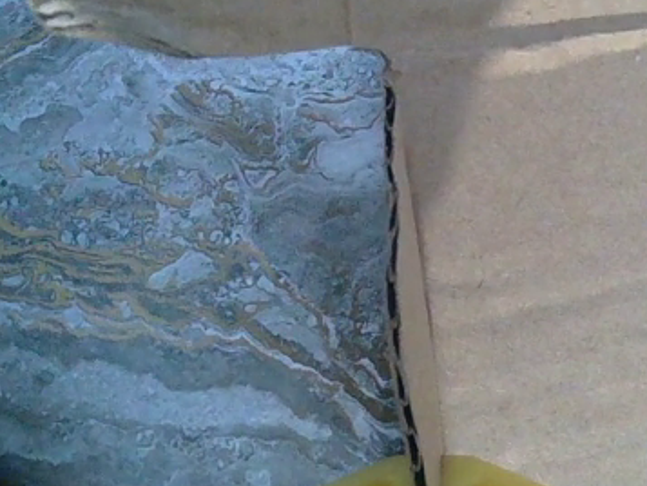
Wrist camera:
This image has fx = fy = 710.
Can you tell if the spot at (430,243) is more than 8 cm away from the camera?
Yes.
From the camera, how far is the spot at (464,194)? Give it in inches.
7.7 in.
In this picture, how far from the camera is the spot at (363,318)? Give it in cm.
19.6 cm.
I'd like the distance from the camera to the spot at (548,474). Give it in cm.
19.0 cm.
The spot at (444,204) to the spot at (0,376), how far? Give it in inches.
4.8 in.
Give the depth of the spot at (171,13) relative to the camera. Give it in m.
0.198 m.
